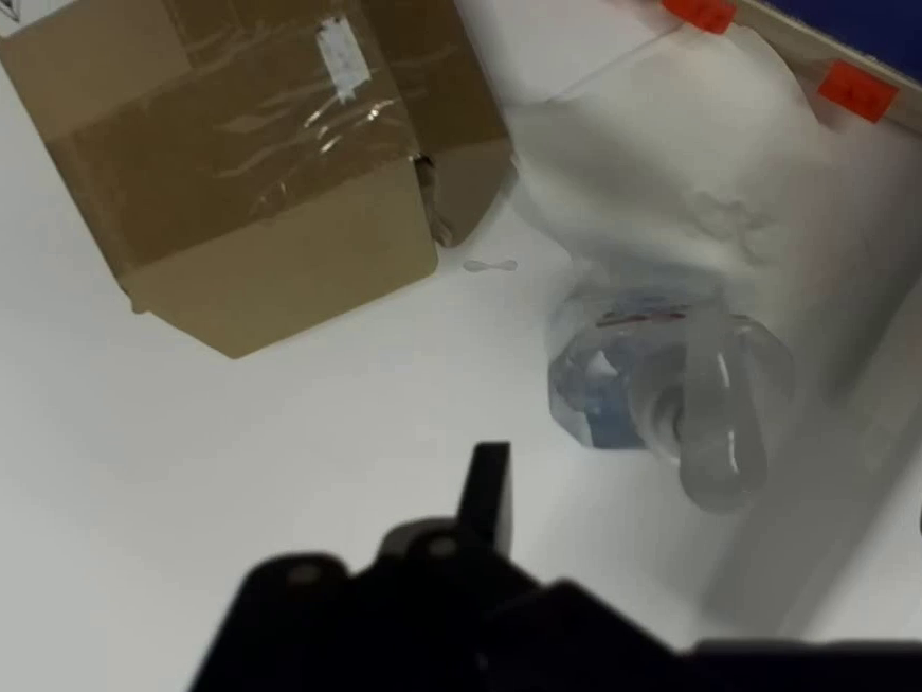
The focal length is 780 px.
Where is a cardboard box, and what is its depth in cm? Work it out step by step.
Location: (279, 202)
Edges: (64, 178), (502, 178)
Span in the image = 502 - 64 = 438 px
True span: about 14.6 cm
Depth = focal length * true span / span in the image = 780 * 14.6 / 438 = 26.0 cm
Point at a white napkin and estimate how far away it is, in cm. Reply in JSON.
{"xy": [671, 147], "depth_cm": 31.5}
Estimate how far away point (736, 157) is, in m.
0.317
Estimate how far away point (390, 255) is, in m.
0.272
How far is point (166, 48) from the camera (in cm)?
25.2
